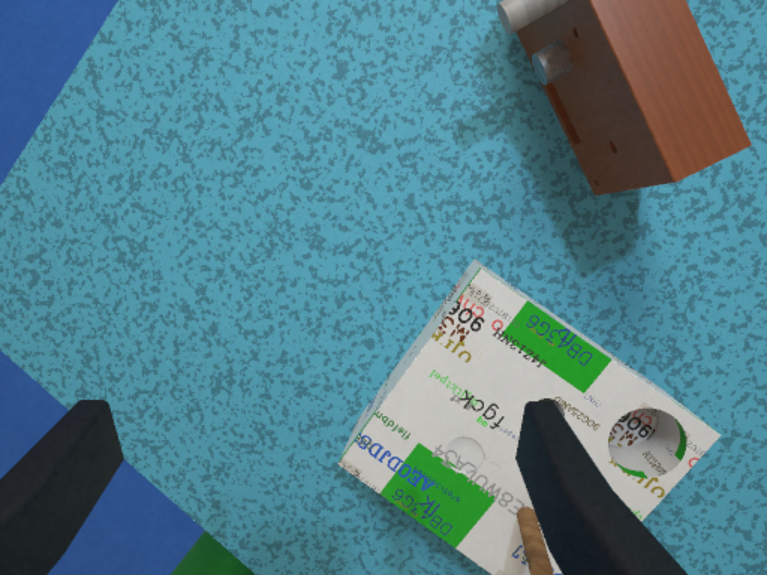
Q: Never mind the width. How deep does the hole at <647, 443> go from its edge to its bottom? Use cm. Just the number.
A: 3.4
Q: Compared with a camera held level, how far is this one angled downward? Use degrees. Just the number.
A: 79
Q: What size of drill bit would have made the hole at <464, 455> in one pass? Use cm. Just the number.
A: 2.0
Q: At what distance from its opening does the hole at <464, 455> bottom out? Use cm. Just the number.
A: 0.3
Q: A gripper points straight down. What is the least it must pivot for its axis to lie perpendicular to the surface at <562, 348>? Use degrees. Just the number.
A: 0
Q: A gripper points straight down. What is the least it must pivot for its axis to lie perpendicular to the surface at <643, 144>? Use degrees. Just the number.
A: 90
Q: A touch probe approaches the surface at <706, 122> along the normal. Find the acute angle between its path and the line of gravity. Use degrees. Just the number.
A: 0
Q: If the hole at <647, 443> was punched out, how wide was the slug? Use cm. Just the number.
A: 3.6
